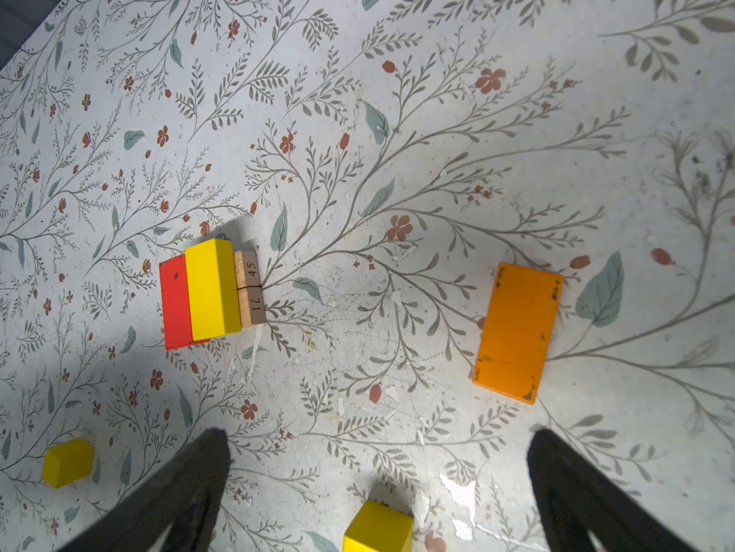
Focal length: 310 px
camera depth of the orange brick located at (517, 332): 14.4 cm.
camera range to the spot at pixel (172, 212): 27.3 cm.
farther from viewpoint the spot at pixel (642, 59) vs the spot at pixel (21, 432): The spot at pixel (21, 432).
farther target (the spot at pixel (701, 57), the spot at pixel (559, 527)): The spot at pixel (701, 57).
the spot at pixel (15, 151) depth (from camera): 40.6 cm.
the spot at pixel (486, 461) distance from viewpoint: 16.1 cm.
